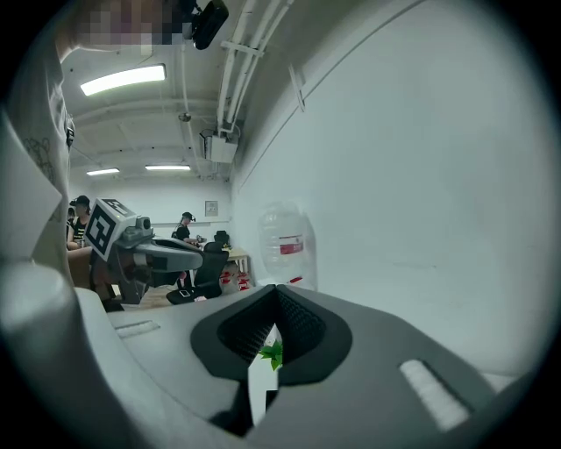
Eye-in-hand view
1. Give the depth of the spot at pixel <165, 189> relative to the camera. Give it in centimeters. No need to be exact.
336 centimeters
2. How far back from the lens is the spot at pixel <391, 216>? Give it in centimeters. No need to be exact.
39 centimeters
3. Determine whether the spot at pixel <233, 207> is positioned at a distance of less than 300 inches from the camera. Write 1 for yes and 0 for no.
1
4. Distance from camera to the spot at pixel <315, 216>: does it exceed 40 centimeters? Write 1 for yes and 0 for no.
1
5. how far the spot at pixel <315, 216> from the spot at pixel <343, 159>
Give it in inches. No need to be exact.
14 inches
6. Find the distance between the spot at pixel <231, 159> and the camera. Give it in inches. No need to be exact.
107 inches
